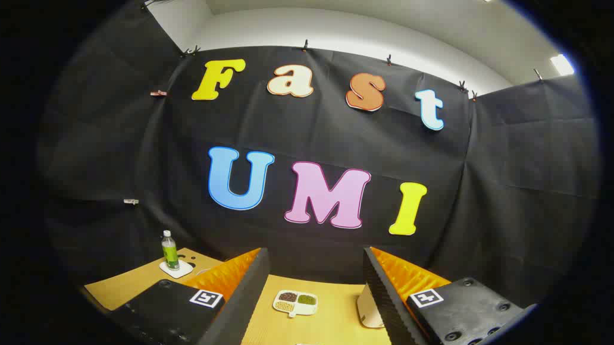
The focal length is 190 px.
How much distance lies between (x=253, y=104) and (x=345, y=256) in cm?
93.3

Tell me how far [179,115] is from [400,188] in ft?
4.14

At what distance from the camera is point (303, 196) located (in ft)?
2.76

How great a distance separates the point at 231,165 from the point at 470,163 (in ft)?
4.01

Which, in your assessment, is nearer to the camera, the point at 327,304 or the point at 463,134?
the point at 327,304

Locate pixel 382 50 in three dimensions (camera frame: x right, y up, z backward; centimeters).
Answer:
(42.4, 82.0, -85.5)

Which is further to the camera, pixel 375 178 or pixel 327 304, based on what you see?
pixel 375 178

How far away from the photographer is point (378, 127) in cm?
82.4

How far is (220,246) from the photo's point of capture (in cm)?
87.8

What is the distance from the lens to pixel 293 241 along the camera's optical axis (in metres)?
0.84

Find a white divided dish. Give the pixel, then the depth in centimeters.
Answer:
[295, 303], 57.0 centimeters

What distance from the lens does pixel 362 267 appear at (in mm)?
809

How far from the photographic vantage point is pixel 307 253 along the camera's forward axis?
835 millimetres

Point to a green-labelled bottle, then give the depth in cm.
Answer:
[169,250], 60.7 cm

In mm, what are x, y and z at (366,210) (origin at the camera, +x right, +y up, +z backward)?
(260, -192, -818)

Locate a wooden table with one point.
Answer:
(332, 332)

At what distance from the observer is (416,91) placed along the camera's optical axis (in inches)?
31.91

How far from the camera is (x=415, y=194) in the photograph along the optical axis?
80.3 centimetres

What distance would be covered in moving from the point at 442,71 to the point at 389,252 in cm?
124.5
